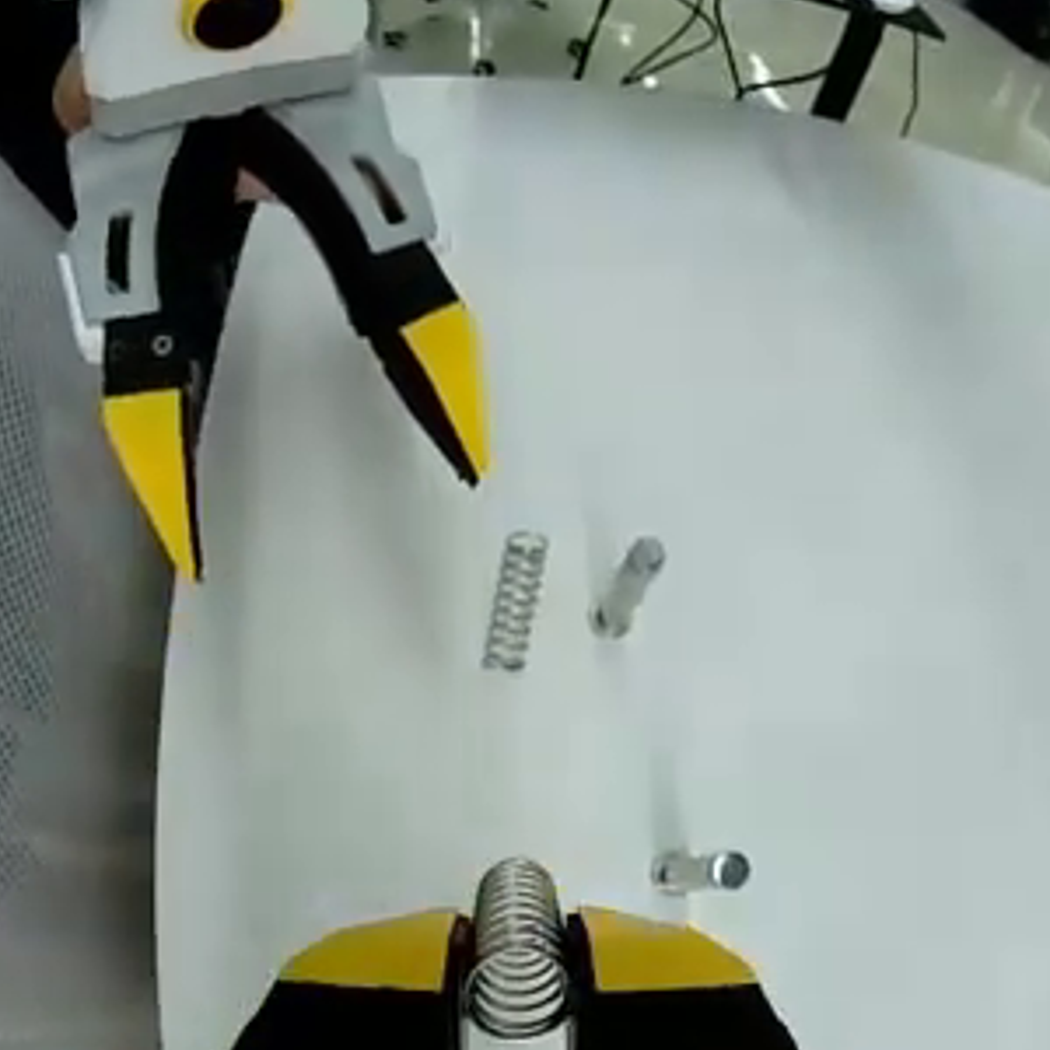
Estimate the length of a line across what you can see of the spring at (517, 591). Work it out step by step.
Actual size ≈ 5.5 cm
Edge pixels: (502, 670), (529, 532)
Size in pixels = √((529 - 502)² + (670 - 532)²) = 141 px
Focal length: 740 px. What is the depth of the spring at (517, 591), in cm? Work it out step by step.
Depth = focal length × actual size / size in pixels = 740 × 5.5 / 141 = 28.9 cm
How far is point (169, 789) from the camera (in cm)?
24.6
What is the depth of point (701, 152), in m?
0.421
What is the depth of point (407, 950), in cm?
9.4
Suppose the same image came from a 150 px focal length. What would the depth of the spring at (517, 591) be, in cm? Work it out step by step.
Depth = focal length × actual size / size in pixels = 150 × 5.5 / 141 = 5.9 cm
